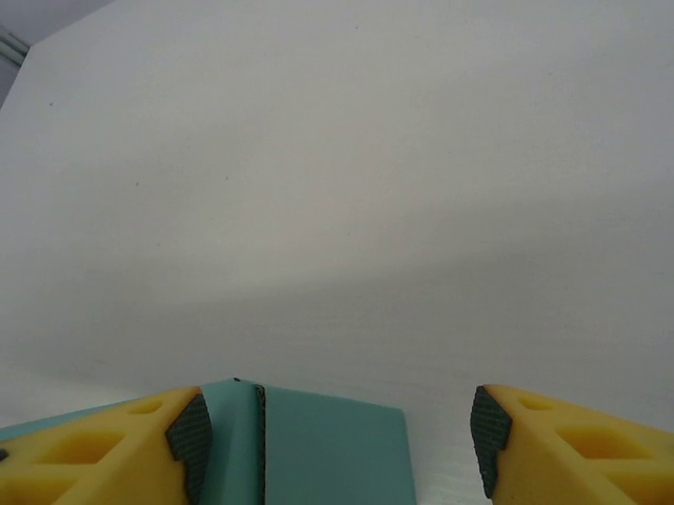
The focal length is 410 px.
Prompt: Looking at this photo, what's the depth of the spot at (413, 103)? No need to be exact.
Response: 24 centimeters

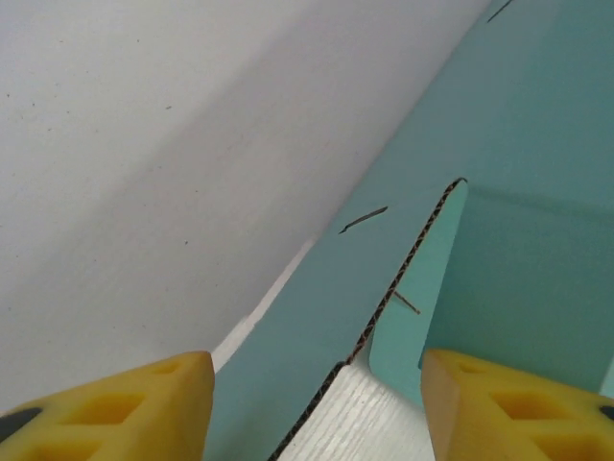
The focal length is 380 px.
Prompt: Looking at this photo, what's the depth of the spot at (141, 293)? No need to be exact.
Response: 16 centimeters

